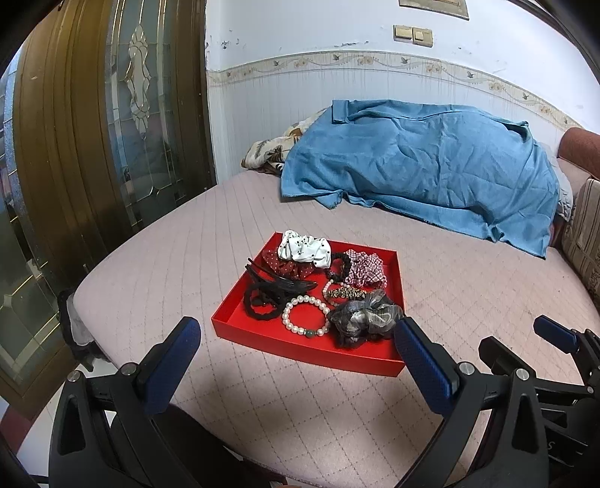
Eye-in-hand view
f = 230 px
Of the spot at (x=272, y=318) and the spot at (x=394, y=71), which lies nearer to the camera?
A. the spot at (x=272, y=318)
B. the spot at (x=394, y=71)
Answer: A.
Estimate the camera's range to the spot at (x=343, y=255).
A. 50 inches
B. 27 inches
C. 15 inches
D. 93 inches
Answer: C.
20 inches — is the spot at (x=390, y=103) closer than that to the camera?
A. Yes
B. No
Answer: B.
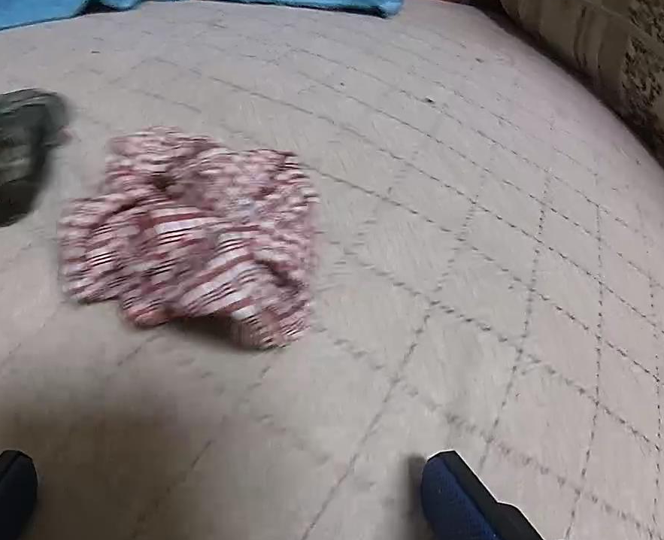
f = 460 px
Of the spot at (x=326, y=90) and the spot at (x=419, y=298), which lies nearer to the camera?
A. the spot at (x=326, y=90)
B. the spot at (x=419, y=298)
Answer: B.
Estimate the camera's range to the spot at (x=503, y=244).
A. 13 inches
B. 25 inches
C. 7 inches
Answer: C.
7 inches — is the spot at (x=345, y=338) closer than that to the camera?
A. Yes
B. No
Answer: A.
